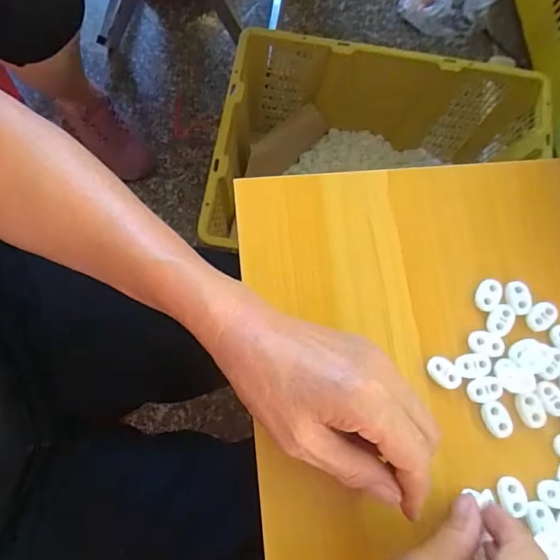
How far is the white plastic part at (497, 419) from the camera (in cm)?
29.3
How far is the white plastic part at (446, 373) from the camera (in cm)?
29.9
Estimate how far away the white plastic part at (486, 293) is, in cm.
31.2
